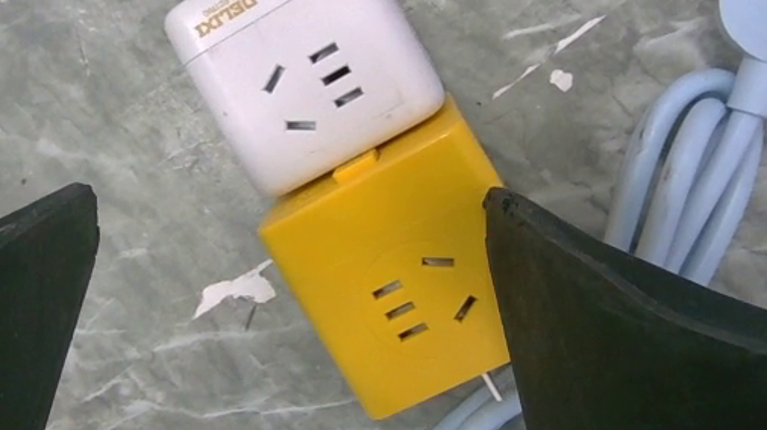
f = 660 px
**Using top-left origin pixel coordinates, which of the yellow cube socket at pixel (375, 232) or the white cube socket at pixel (294, 40) has the maximum vertical coordinate?**
the yellow cube socket

**If the image is revealed gradually from the bottom up, which of the yellow cube socket at pixel (375, 232) or the white cube socket at pixel (294, 40) appears first?**
the yellow cube socket

